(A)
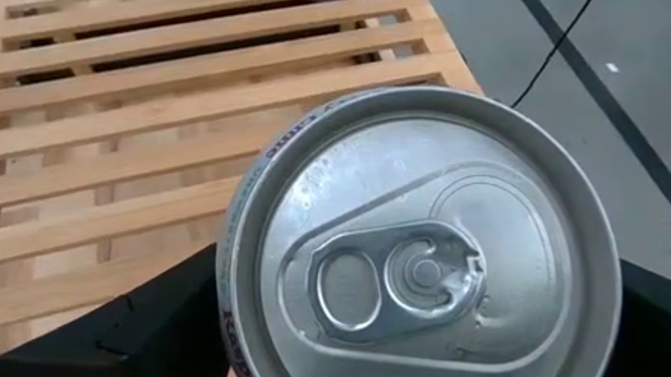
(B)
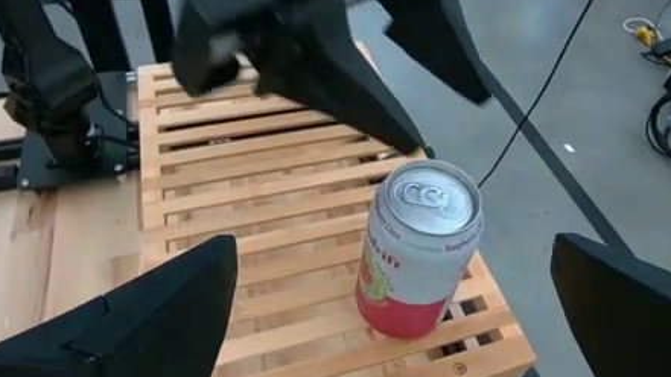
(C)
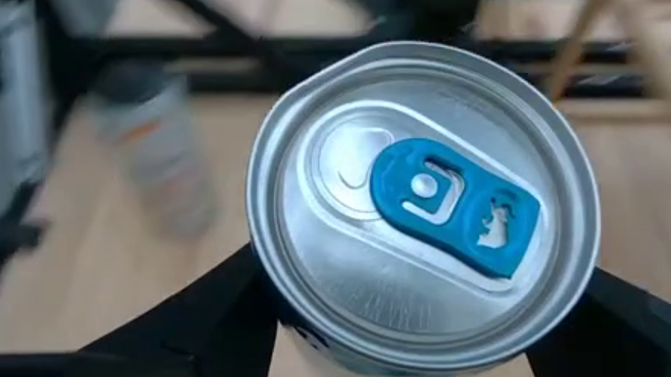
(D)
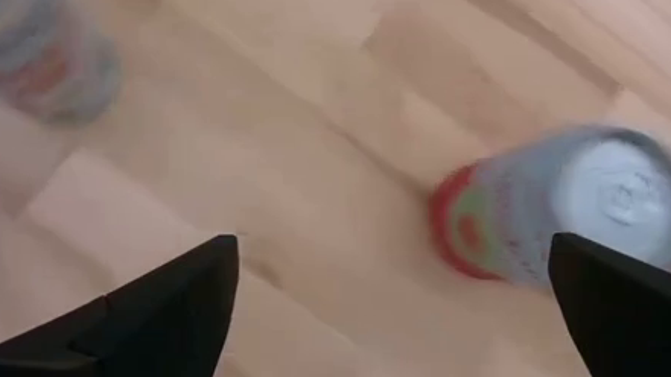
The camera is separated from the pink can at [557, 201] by 166 millimeters.
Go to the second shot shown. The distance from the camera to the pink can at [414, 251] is 267 millimeters.
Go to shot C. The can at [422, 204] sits 75 millimeters from the camera.
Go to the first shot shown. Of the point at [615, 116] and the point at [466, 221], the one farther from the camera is the point at [615, 116].
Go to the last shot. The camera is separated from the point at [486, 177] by 211 millimeters.
